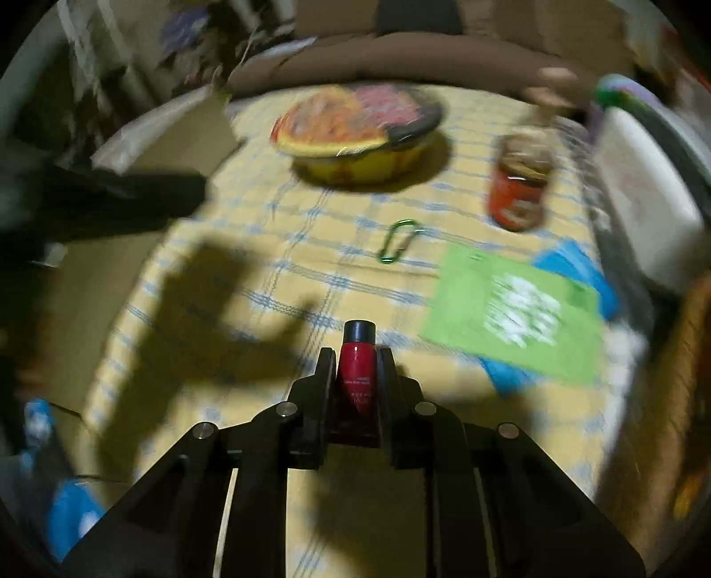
**Is the spot at pixel (519, 199) nearer to the camera than the spot at pixel (449, 375), or the other way round? Answer in a sentence.**
Depth-wise, of the spot at pixel (449, 375) and the spot at pixel (519, 199), the nearer is the spot at pixel (449, 375).

**Not the pixel distance, the real one: how far is the spot at pixel (341, 394) from the spot at pixel (437, 375)? Answer in a sentence.**
A straight line from the spot at pixel (341, 394) to the spot at pixel (437, 375) would be 6 cm long.

**Camera-to-spot at pixel (244, 376) range? Answer in a sentence.**
By my estimate, the spot at pixel (244, 376) is 15 cm from the camera.

